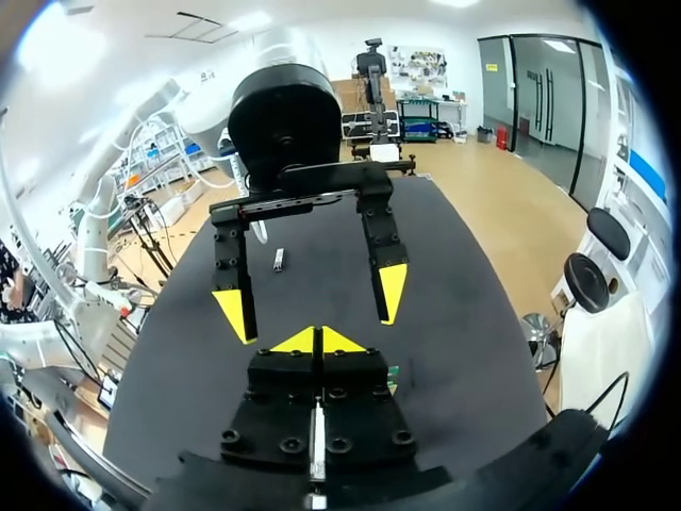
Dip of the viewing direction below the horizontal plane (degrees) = 42
